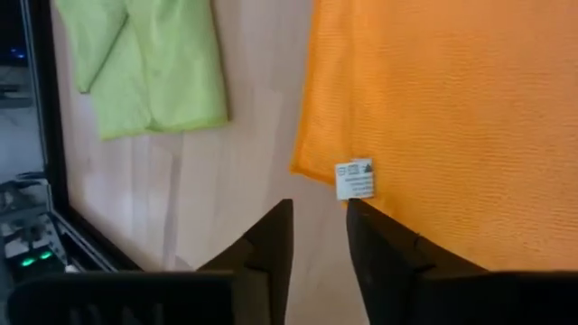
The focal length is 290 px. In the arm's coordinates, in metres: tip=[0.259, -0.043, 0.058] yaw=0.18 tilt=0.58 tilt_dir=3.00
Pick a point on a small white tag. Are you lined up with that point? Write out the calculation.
Small white tag: at (354, 172)
Going straight down, the gripper lands at: (370, 182)
Error right in the picture ~ -0.009 m
Error up in the picture ~ 0.005 m
Picture right, in the arm's axes = (cos(yaw), sin(yaw)) = (cos(0.18), sin(0.18)) = (0.984, 0.179)
Picture up, in the arm's axes = (-sin(yaw), cos(yaw)) = (-0.179, 0.984)
Move = error right * picture right + error up * picture up = -0.009 * (0.984, 0.179) + 0.005 * (-0.179, 0.984) = (-0.010, 0.003) m
Goal = tip + move = (0.259, -0.043) + (-0.010, 0.003) = (0.249, -0.040) m
Length of the move = sqrt((-0.010)**2 + 0.003**2) = 0.010 m
Lined up (within 0.02 m)? 0.010 < 0.02, so yes
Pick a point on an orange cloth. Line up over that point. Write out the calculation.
Orange cloth: at (442, 85)
Going straight down, the gripper lands at: (370, 182)
Error right in the picture ~ 0.033 m
Error up in the picture ~ 0.052 m
Picture right, in the arm's axes = (cos(yaw), sin(yaw)) = (cos(0.18), sin(0.18)) = (0.984, 0.179)
Picture up, in the arm's axes = (-sin(yaw), cos(yaw)) = (-0.179, 0.984)
Move = error right * picture right + error up * picture up = 0.033 * (0.984, 0.179) + 0.052 * (-0.179, 0.984) = (0.023, 0.057) m
Goal = tip + move = (0.259, -0.043) + (0.023, 0.057) = (0.282, 0.014) m
Length of the move = sqrt(0.023**2 + 0.057**2) = 0.061 m
Lined up before the move (within 0.02 m)? 0.061 >= 0.02, so no
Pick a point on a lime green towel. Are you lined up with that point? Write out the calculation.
Lime green towel: at (157, 89)
Going straight down, the gripper lands at: (370, 182)
Error right in the picture ~ -0.178 m
Error up in the picture ~ 0.059 m
Picture right, in the arm's axes = (cos(yaw), sin(yaw)) = (cos(0.18), sin(0.18)) = (0.984, 0.179)
Picture up, in the arm's axes = (-sin(yaw), cos(yaw)) = (-0.179, 0.984)
Move = error right * picture right + error up * picture up = -0.178 * (0.984, 0.179) + 0.059 * (-0.179, 0.984) = (-0.186, 0.026) m
Goal = tip + move = (0.259, -0.043) + (-0.186, 0.026) = (0.073, -0.017) m
Length of the move = sqrt((-0.186)**2 + 0.026**2) = 0.188 m
Lined up (within 0.02 m)? 0.188 >= 0.02, so no
